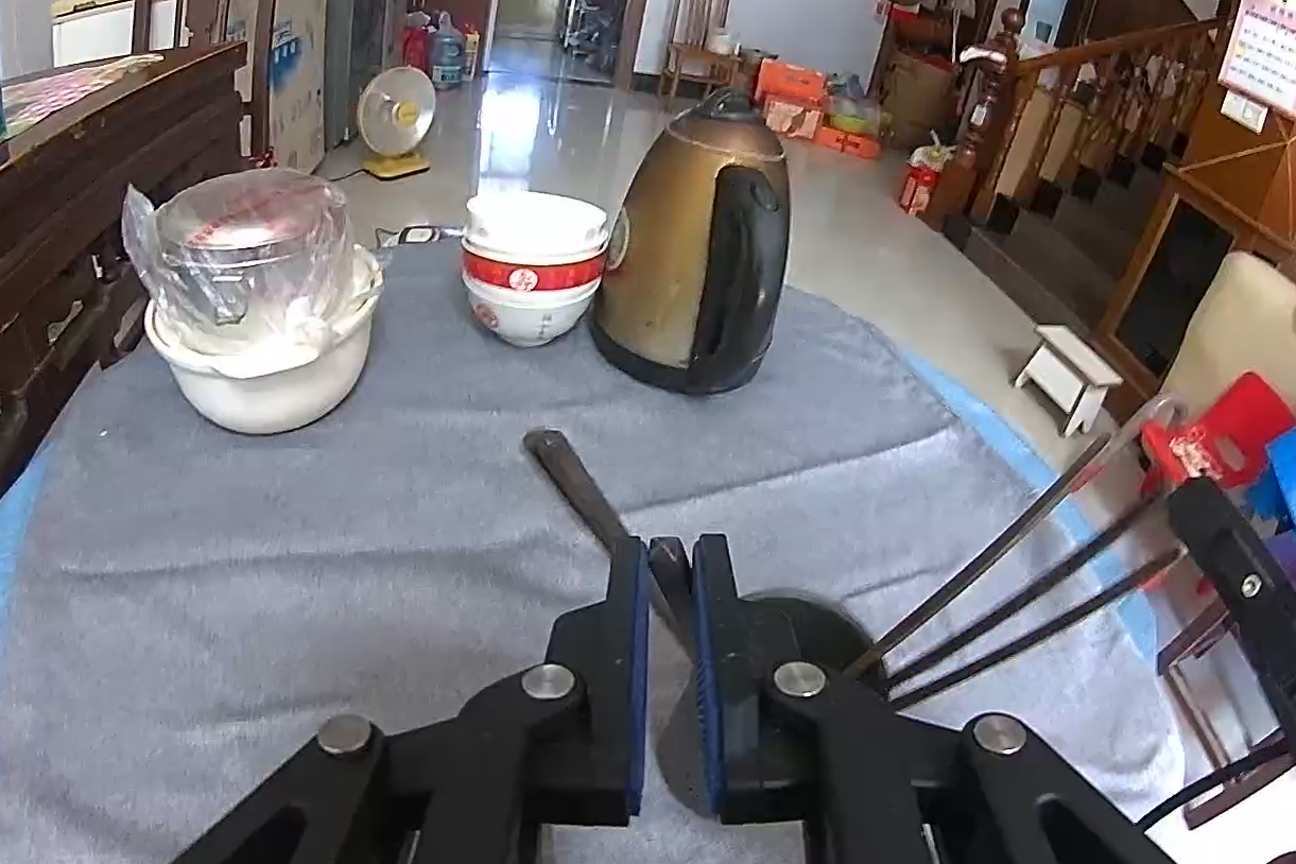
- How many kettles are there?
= There is one kettle.
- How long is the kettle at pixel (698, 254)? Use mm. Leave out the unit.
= 246
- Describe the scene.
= A black gripper with blue-lined jaws reaches over a table covered with a grey cloth, where there is a kettle, stacked bowls, a white pot with a plastic bag, and a round container of utensils. Behind the table is a room with a shiny tiled floor, a yellow and white fan, and a wooden staircase on the right.
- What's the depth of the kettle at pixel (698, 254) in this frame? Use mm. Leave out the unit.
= 471
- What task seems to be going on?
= Handling utensils in a container
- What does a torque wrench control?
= How tightly a fastener is turned
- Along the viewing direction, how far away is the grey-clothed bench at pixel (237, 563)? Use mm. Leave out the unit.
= 319
